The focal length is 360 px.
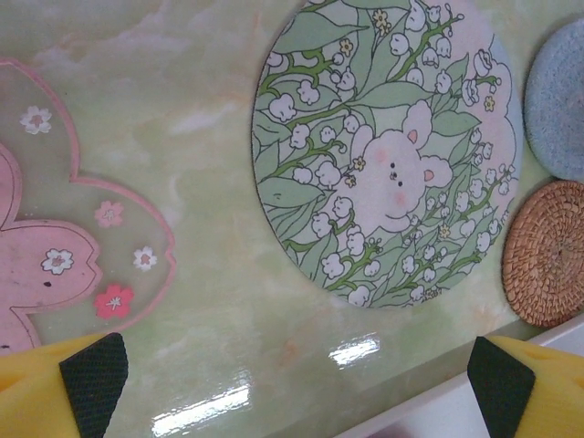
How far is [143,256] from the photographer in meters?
0.151

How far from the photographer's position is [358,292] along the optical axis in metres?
0.194

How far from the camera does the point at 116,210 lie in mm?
145

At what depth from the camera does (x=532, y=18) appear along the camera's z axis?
22.1 centimetres

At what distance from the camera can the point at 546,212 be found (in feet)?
0.798

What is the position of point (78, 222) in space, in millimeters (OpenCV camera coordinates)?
(-84, 1, 140)

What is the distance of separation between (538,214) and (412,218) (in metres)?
0.105

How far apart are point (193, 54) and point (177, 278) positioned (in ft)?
0.316

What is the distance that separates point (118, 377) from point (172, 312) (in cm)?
6.9

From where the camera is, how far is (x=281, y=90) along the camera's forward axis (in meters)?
0.164

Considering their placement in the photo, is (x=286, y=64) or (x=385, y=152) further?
(x=385, y=152)

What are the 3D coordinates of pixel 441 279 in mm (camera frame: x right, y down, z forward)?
(91, 37, 218)

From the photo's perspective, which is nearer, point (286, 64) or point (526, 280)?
point (286, 64)

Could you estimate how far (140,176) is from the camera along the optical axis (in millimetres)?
147

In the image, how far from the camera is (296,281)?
18.1 centimetres

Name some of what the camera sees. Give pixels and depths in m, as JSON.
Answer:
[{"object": "round green bunny coaster", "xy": [388, 151], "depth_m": 0.191}, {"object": "pink flower coaster", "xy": [55, 265], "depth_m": 0.138}]

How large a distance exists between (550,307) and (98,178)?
30.1 centimetres

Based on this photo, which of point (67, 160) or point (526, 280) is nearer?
point (67, 160)
